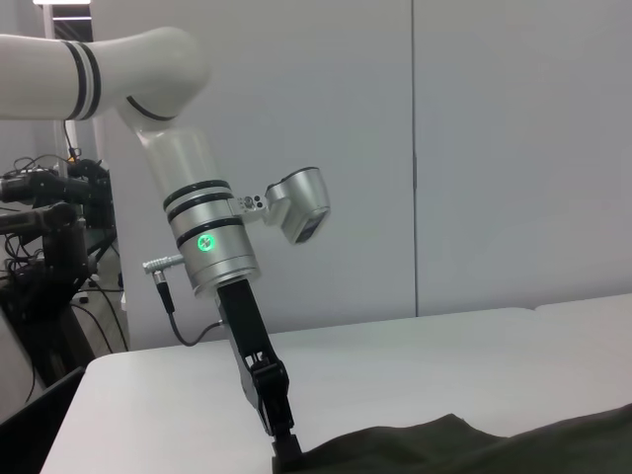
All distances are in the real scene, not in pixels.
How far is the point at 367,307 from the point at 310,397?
251 mm

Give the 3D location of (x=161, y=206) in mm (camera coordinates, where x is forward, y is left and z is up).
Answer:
(771, 206, 42)

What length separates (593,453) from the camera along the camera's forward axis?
481 millimetres

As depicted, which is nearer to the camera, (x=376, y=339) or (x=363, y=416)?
(x=363, y=416)

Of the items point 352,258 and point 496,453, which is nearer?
point 496,453

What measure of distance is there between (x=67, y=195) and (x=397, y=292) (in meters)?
0.917

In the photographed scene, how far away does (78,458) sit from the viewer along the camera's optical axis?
1.720 feet

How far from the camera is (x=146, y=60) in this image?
1.462 feet

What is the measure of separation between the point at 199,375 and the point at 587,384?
41.1cm

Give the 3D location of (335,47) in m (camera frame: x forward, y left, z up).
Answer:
(0.749, -0.017, 0.239)

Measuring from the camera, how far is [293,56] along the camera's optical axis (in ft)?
2.441

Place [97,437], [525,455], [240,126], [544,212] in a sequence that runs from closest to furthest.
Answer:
[525,455]
[97,437]
[240,126]
[544,212]

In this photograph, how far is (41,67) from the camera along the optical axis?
1.283ft

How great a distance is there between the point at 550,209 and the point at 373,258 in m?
0.263

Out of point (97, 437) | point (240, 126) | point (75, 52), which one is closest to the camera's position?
point (75, 52)

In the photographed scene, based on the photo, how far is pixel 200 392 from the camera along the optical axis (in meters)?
0.639

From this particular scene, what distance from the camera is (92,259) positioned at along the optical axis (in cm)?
151.5

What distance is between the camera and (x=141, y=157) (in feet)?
2.469

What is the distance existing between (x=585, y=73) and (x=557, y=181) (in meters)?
0.148

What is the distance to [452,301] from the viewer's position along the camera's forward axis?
0.861 m

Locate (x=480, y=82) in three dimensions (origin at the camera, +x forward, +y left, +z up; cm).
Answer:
(79.2, -20.9, 20.7)

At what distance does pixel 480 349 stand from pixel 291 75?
40.6 cm
